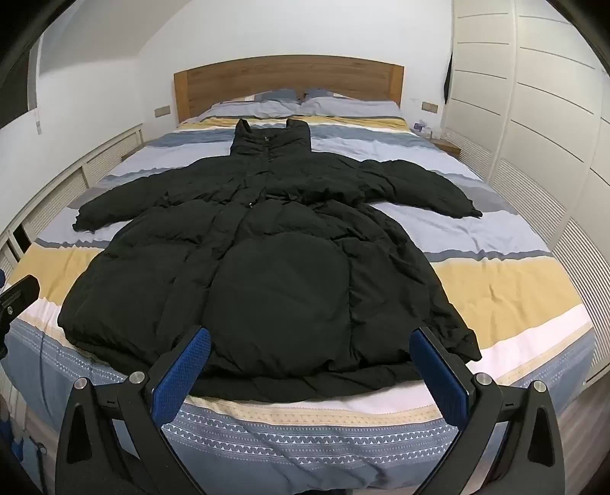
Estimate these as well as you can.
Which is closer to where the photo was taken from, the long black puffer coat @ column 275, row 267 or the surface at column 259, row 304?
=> the surface at column 259, row 304
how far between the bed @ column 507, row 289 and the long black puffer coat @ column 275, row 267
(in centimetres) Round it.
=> approx. 41 centimetres
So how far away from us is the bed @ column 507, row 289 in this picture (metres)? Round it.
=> approx. 0.32 metres
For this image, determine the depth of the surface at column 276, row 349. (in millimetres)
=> approx. 195 millimetres
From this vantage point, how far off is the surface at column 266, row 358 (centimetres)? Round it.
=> approx. 19 centimetres
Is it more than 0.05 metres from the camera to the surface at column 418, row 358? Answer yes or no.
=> yes
